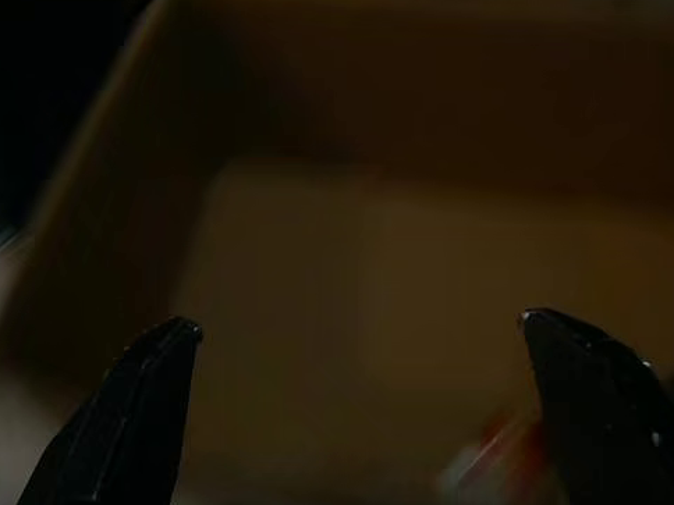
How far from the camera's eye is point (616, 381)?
8.2 cm

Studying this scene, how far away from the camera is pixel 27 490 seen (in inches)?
2.63

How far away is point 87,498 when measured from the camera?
0.064 m

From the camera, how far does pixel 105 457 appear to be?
69 millimetres

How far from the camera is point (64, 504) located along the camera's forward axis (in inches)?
2.49

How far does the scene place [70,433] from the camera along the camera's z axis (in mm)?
73

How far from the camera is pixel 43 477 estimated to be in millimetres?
67

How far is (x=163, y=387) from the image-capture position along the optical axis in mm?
86

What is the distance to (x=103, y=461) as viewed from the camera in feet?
0.223
